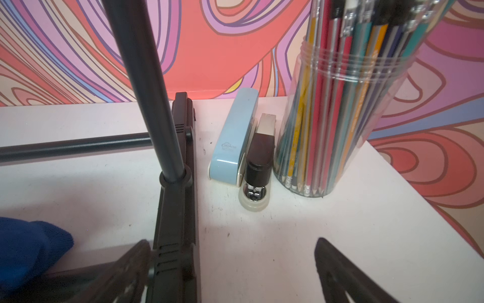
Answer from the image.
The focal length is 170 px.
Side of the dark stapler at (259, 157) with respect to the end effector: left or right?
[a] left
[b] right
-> b
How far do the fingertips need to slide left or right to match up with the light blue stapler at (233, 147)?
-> Left 0.2 cm.
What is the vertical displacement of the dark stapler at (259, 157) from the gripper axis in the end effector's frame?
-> Up 0.1 cm.
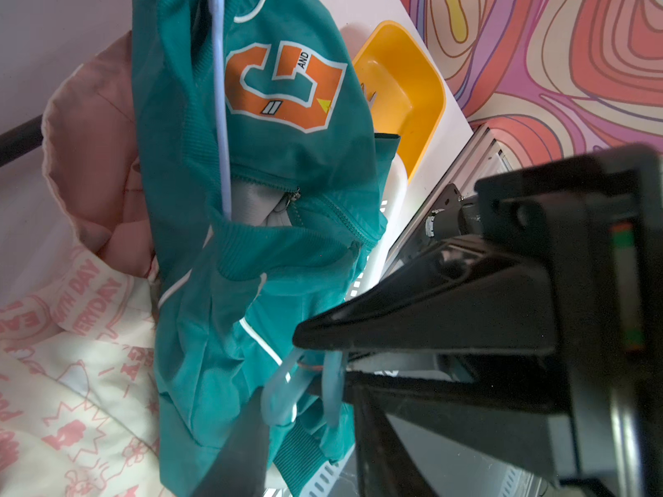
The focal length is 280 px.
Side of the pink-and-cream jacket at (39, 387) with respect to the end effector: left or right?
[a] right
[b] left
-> b
